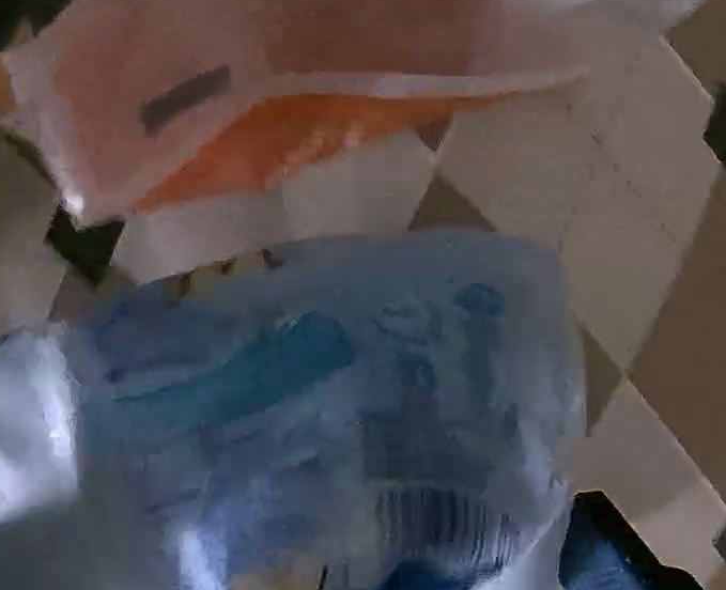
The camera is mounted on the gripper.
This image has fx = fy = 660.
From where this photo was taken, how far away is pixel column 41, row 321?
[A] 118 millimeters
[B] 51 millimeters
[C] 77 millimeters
A
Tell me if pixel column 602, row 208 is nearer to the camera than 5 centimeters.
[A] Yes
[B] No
B
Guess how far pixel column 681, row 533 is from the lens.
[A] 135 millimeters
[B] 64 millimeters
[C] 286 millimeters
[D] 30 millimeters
A
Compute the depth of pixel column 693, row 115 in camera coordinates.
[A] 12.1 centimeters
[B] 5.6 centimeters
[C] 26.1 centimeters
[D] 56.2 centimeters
A
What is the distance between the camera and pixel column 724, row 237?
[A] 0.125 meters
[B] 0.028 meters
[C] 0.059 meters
A
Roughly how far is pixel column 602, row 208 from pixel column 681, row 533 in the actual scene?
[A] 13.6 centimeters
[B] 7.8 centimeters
B
